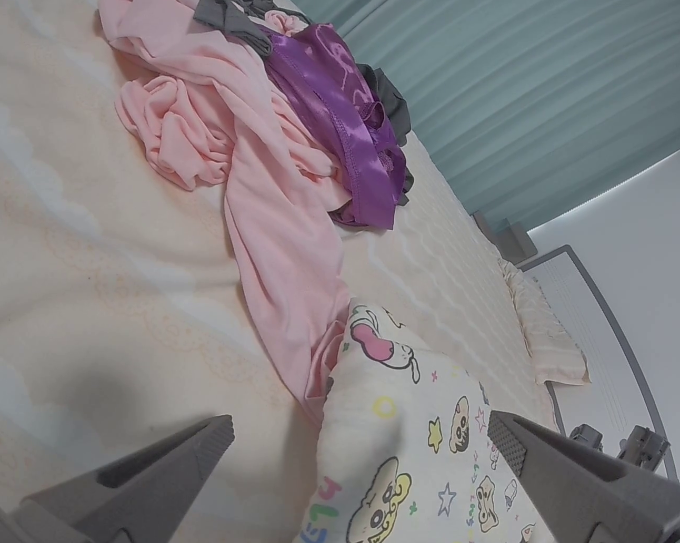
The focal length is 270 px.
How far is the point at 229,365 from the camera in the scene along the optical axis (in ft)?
0.39

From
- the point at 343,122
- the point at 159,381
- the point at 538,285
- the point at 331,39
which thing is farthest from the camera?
the point at 538,285

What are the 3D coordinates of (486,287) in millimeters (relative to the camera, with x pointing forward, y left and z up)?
(734, -430, -45)

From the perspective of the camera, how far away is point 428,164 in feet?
3.32

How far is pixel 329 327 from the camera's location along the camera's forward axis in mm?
166

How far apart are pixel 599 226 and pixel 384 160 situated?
1907 mm

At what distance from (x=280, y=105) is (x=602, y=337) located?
159.3 centimetres

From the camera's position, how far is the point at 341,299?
0.18m

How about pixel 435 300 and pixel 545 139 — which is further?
pixel 545 139

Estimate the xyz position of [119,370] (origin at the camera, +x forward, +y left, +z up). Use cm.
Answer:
(8.4, 8.4, -3.6)

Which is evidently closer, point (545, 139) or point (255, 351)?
point (255, 351)

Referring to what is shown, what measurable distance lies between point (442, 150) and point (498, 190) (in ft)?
1.56

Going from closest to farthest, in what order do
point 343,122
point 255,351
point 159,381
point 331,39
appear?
point 159,381 → point 255,351 → point 343,122 → point 331,39

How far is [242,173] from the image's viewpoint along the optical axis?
0.510ft

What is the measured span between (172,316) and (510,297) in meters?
1.29

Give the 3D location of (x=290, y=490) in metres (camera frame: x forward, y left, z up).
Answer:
(0.106, 0.025, -0.103)

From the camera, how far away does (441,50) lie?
42.88 inches

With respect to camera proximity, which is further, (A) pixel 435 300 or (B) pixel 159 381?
(A) pixel 435 300

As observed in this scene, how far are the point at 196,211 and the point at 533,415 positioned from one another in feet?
2.76

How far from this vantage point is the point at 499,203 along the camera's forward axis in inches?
64.41

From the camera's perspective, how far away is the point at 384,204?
0.23 m

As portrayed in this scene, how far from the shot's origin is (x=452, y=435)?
153mm

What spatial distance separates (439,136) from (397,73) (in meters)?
0.42
